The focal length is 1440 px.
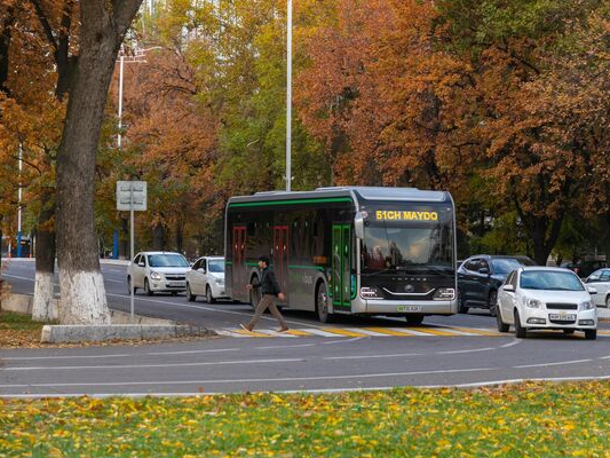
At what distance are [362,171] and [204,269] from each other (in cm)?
1050

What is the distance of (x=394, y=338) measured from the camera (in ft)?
96.3

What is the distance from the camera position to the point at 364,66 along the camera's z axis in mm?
57229

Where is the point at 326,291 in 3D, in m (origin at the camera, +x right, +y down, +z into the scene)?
(0.52, 1.48, 34.25)

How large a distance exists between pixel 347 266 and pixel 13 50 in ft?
46.2

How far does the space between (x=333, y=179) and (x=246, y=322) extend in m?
24.5

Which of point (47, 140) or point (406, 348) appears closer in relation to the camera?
point (406, 348)

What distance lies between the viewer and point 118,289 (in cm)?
6061

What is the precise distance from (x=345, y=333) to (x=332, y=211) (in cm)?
416

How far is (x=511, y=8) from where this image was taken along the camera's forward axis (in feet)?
157

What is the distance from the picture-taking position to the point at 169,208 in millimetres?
38256

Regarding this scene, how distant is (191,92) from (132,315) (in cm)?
4501

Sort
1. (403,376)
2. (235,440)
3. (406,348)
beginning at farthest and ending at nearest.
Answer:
(406,348)
(403,376)
(235,440)

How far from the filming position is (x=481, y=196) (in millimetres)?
56028

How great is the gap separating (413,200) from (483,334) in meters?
3.85

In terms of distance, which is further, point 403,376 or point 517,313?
point 517,313

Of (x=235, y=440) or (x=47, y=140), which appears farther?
(x=47, y=140)

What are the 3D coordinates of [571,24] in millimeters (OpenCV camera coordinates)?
(8495, -6508, 45824)

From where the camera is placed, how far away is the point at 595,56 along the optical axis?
43.5 m

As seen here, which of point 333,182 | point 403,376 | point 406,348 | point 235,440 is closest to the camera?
point 235,440

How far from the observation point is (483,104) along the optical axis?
50.4 metres

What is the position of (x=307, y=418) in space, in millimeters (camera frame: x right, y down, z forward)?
(21, 1729, 13157)

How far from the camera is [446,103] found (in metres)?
50.3
